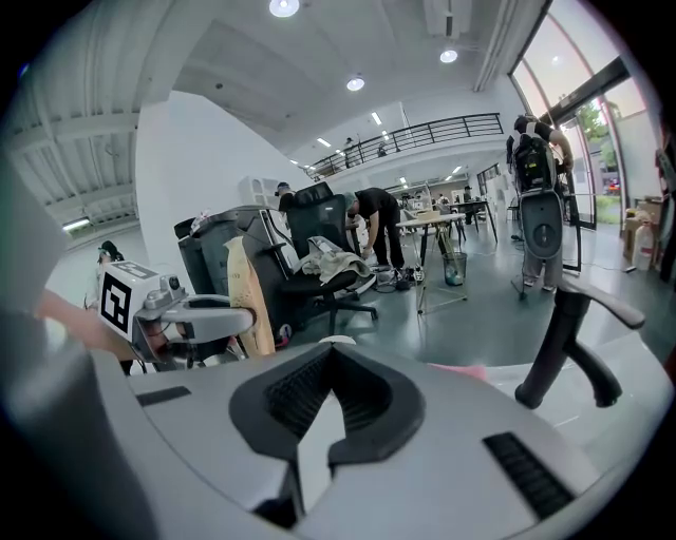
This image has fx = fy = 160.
If you measured from the camera, how much farther would the spot at column 458, row 160 be than the spot at column 268, row 301, in millimeters? A rough figure will do.
Roughly 2869 millimetres.
Can you see whether the spot at column 341, row 160 or the spot at column 318, row 259 is farther from the camera?
The spot at column 341, row 160.
Say which is more distant from the camera: the spot at column 225, row 320 or the spot at column 416, row 132.
The spot at column 416, row 132.
How far is the spot at column 379, row 319 from me, looking through this camera, in millimeters? A rough figure will do.
Roughly 1175 millimetres.
